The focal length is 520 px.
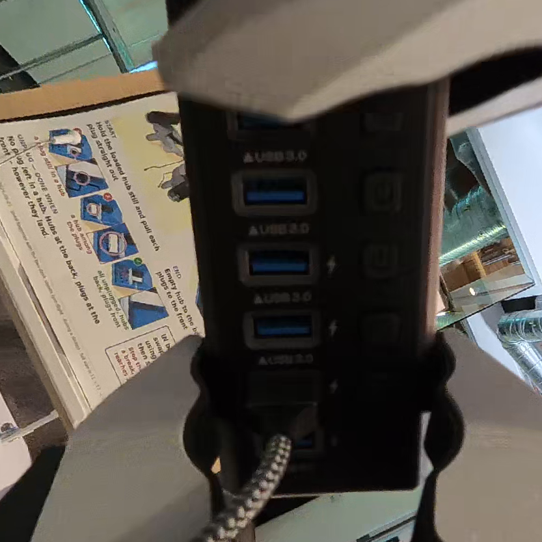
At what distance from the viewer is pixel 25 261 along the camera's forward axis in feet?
1.397

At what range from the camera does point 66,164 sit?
0.462 meters

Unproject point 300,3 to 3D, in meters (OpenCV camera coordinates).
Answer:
(0.005, -0.034, 0.077)

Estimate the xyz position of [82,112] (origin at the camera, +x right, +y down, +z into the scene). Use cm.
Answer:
(-14.8, -12.0, 48.0)

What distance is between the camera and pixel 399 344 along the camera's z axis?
108mm

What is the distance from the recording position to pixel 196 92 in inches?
3.51

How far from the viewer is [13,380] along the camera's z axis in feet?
6.952

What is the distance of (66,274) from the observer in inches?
17.10

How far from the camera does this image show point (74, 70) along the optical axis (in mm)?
5048

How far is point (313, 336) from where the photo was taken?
0.356 feet

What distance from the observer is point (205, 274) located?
0.358 ft
